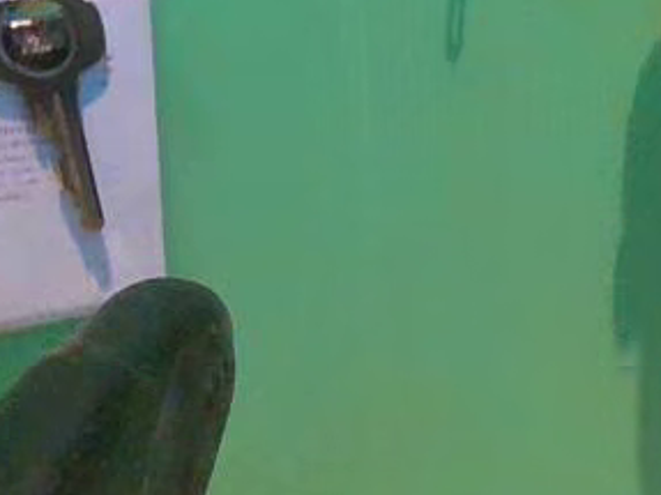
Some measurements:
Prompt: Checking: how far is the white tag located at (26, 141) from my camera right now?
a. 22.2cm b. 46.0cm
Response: a. 22.2cm

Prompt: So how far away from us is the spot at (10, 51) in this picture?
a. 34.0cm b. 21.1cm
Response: b. 21.1cm

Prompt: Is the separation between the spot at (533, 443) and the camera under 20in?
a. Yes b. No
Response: a. Yes

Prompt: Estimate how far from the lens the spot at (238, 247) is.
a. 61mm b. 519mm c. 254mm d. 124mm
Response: c. 254mm

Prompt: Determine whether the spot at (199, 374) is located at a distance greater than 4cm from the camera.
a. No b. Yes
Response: b. Yes

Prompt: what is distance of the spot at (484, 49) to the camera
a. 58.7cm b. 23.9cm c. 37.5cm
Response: b. 23.9cm

